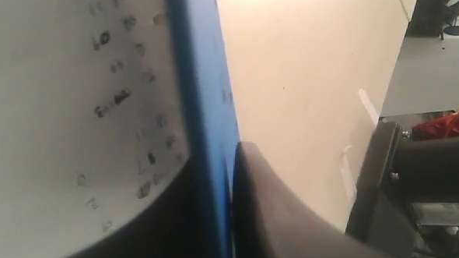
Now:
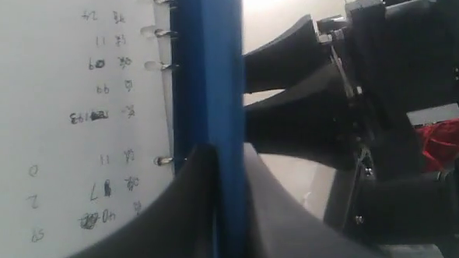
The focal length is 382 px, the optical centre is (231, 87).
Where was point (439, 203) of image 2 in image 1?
out of view
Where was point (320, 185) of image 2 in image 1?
[358, 143]
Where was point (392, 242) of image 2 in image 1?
[425, 200]
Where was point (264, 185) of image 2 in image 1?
on the gripper
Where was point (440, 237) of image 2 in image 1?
out of view
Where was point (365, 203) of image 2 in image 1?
[401, 162]
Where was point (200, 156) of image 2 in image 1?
on the gripper
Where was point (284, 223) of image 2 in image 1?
on the gripper
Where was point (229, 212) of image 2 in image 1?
on the gripper
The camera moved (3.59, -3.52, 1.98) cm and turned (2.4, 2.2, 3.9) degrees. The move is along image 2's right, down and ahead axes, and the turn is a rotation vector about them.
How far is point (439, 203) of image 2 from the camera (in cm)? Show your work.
Same point in image 1: out of view, so can't triangulate
Depth: about 37.5 cm
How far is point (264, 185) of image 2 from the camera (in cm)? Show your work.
Same point in image 1: it moves with the camera, so can't triangulate
Depth: about 9.1 cm
